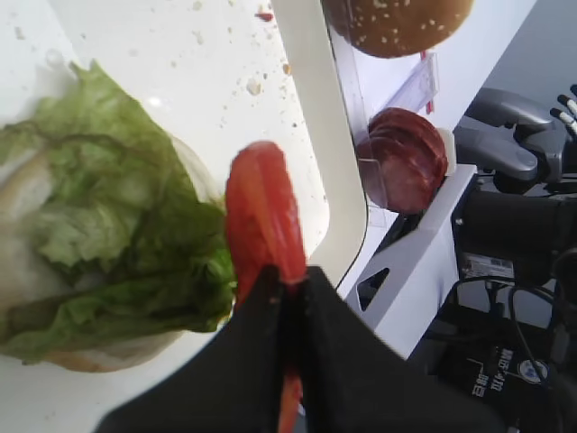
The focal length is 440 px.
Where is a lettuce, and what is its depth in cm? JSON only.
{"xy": [109, 213], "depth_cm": 13.5}
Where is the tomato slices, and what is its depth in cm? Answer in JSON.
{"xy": [262, 216], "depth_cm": 11.3}
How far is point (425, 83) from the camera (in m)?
0.395
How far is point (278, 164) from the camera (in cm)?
11.7
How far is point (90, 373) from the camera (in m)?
0.171
